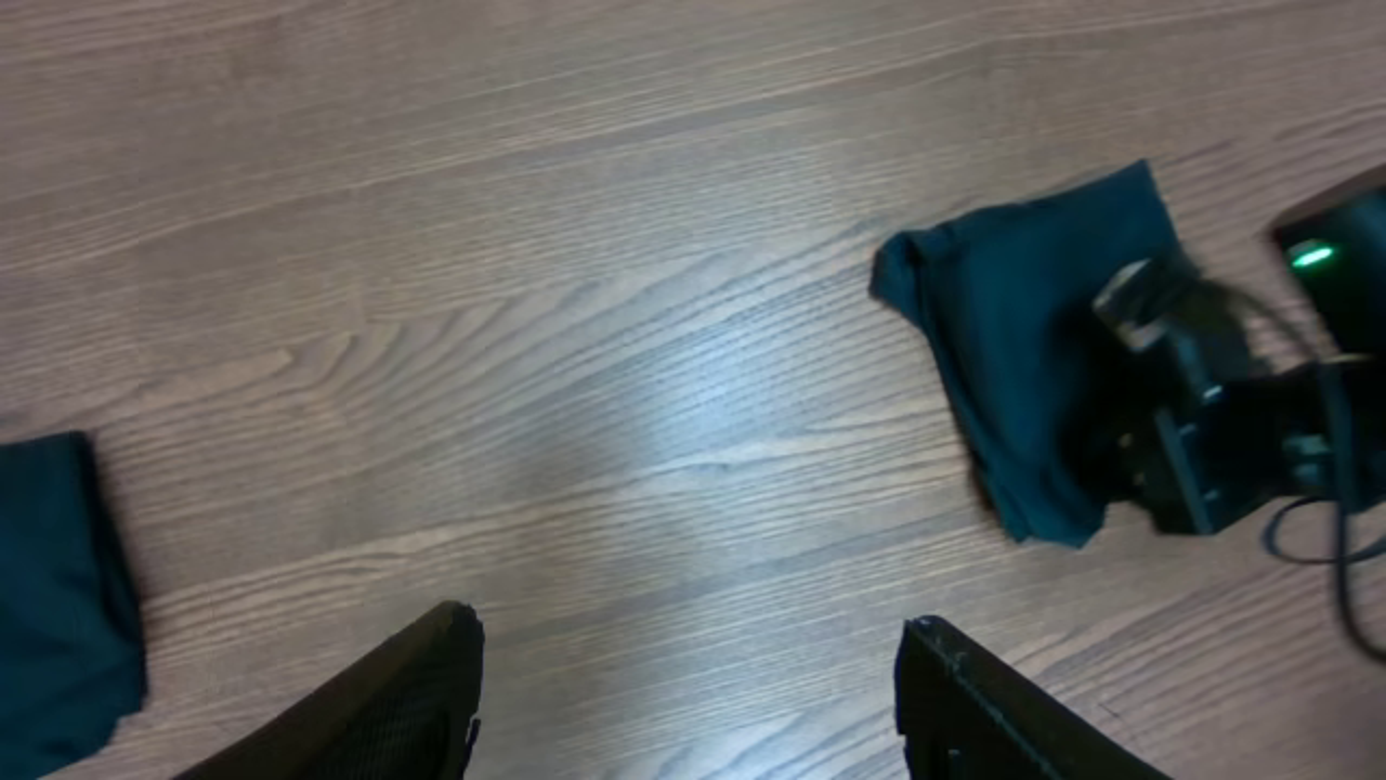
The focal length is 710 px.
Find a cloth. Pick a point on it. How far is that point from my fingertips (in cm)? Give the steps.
Where the fingertips would meet: pixel (688, 640), depth ≈ 9.5 cm
Cloth: pixel (992, 278), depth ≈ 42.8 cm
Forward = object depth − fingertip depth = 42.8 − 9.5 = 33.3 cm
Right of the fingertips ≈ 18.2 cm
Down from the fingertips ≈ -10.3 cm
Distance = √(forward² + right² + down²) = √(33.3² + 18.2² + (-10.3)²) = 39.3 cm
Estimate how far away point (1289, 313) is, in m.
0.473
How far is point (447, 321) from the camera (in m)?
0.425
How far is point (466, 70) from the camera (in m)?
0.443
